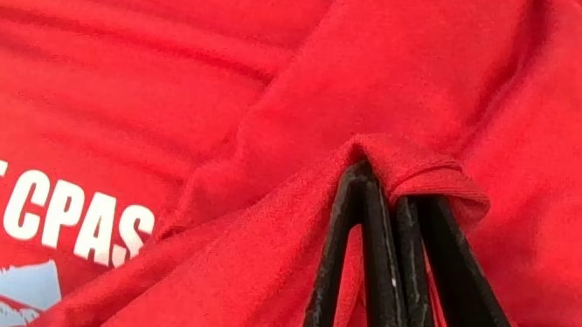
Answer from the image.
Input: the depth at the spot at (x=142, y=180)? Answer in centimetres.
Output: 20.7 cm, roughly.
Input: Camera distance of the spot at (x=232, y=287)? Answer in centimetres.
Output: I'd say 15.0 cm.
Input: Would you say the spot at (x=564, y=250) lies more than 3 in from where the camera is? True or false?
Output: True
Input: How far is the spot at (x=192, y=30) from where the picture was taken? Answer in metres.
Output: Depth: 0.203 m.
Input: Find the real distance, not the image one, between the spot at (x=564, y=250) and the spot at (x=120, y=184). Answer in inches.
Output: 6.0 in or so.
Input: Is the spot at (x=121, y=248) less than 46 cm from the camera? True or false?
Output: True
